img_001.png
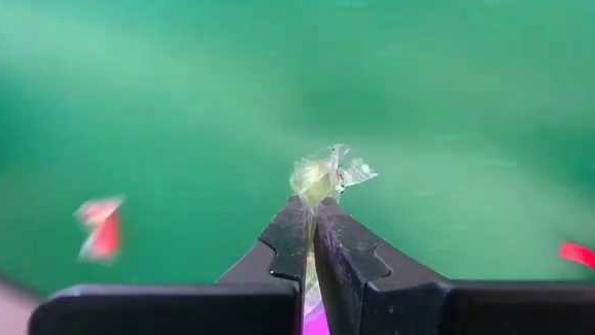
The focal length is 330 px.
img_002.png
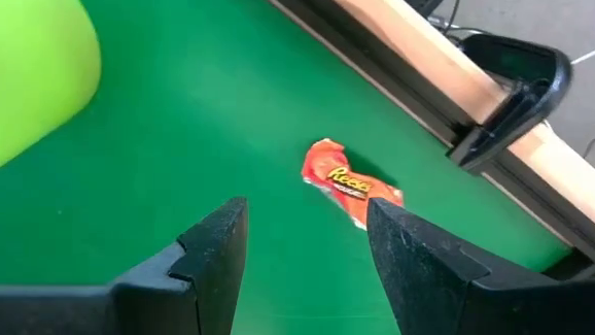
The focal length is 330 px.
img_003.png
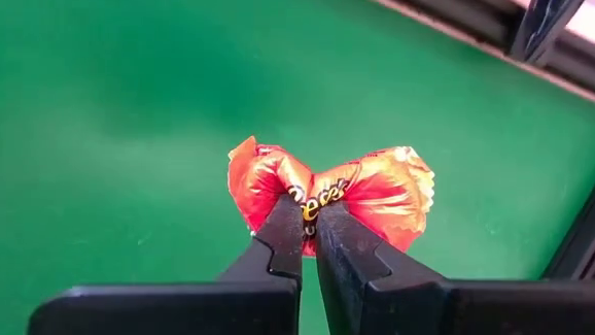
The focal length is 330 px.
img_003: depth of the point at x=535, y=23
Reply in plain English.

Depth: 0.18 meters.

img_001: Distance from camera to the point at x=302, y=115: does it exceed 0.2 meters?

Yep

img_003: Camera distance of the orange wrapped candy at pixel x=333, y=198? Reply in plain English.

0.10 meters from the camera.

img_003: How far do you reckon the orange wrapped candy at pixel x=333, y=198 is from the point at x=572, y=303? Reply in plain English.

Close to 0.07 meters.

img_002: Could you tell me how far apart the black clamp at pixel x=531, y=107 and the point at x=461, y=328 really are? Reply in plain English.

~0.17 meters

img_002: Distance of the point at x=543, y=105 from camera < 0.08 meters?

Nope

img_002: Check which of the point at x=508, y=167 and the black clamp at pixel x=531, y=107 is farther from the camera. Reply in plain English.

It would be the point at x=508, y=167.

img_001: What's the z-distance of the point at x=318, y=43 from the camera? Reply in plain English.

Roughly 0.28 meters.

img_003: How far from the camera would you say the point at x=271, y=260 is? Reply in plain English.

It's 0.07 meters away.

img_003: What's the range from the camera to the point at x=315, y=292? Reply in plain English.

Maybe 0.23 meters.

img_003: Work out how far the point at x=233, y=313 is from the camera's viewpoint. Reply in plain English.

0.03 meters from the camera.

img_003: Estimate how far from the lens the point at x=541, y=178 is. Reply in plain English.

Looks like 0.24 meters.

